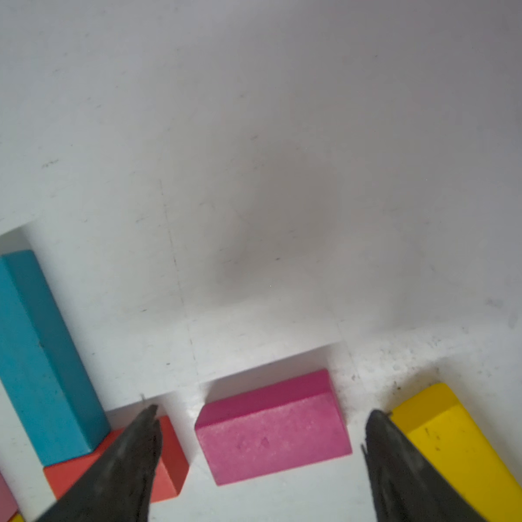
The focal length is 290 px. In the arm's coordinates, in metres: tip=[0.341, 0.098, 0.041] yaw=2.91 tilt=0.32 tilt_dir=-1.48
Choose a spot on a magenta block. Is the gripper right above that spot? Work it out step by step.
Magenta block: pixel (272, 429)
Spot straight below the gripper: (261, 371)
Offset right in the picture: about 0.006 m
Offset up in the picture: about -0.016 m
Picture right, in the arm's axes = (cos(yaw), sin(yaw)) = (cos(2.91), sin(2.91)) = (-0.973, 0.230)
Picture up, in the arm's axes = (-sin(yaw), cos(yaw)) = (-0.230, -0.973)
Move = offset right * picture right + offset up * picture up = 0.006 * (-0.973, 0.230) + (-0.016) * (-0.230, -0.973) = (-0.002, 0.017) m
New position = tip + move = (0.341, 0.098) + (-0.002, 0.017) = (0.339, 0.115) m
Distance to move = sqrt((-0.002)^2 + 0.017^2) = 0.017 m
Lined up (within 0.02 m)? 0.017 < 0.02, so yes
